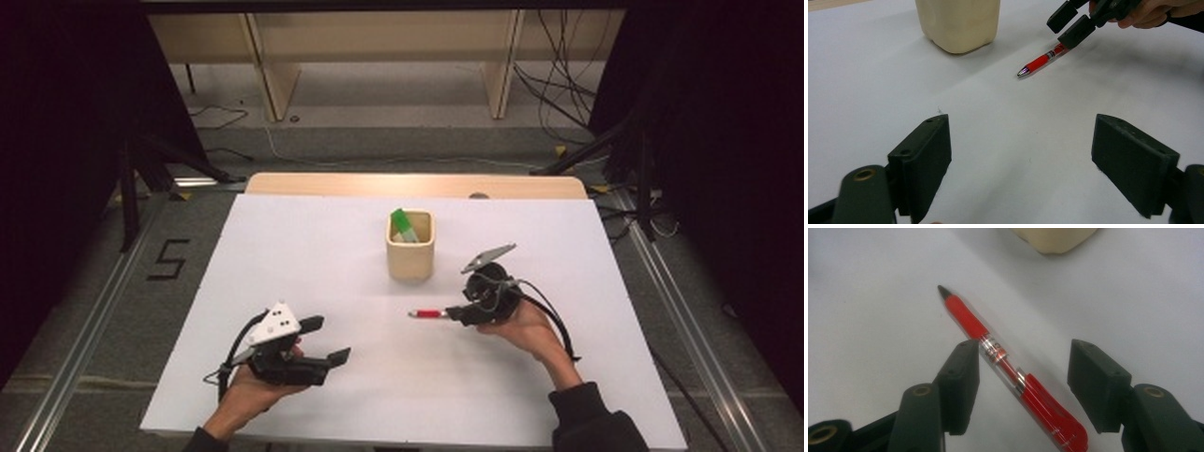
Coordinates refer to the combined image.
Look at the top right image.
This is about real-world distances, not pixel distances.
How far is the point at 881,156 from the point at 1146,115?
0.27 m

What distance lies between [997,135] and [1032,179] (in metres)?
0.05

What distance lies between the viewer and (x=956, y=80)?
0.761 ft

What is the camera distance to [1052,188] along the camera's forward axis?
16.1 cm

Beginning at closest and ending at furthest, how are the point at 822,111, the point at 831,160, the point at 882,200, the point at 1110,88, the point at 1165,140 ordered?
the point at 882,200 < the point at 831,160 < the point at 822,111 < the point at 1165,140 < the point at 1110,88

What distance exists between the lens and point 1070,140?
19.5cm

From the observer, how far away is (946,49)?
0.25m

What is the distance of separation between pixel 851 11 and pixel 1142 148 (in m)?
0.40

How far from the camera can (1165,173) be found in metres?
0.07

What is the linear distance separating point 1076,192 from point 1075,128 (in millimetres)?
68

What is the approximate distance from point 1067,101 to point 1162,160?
0.557 ft

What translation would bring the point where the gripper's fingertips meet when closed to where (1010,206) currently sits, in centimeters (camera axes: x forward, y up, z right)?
(3.4, -6.2, -0.7)

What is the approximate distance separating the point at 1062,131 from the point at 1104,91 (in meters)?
0.10

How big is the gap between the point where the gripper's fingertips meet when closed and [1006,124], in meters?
0.09

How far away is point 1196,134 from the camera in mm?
223

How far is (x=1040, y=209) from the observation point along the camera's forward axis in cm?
14.9

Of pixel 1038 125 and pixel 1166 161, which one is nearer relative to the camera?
pixel 1166 161

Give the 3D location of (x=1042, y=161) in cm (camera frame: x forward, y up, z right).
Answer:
(17.7, -4.3, 3.2)

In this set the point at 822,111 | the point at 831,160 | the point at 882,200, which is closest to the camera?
the point at 882,200

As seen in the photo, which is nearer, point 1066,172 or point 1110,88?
point 1066,172

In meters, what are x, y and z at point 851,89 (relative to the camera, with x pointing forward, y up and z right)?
(0.203, 0.022, -0.156)

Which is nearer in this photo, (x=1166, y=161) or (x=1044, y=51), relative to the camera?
(x=1166, y=161)

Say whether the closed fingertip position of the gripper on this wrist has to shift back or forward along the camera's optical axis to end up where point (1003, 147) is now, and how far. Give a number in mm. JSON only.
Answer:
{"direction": "forward", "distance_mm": 68}

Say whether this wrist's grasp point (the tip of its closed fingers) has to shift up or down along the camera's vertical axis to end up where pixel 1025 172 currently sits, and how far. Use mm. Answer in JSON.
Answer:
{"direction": "down", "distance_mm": 42}

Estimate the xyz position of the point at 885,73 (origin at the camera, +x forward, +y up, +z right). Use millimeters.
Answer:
(226, 44, -135)

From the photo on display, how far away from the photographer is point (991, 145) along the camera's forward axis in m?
0.18

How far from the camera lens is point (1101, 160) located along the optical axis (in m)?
0.09
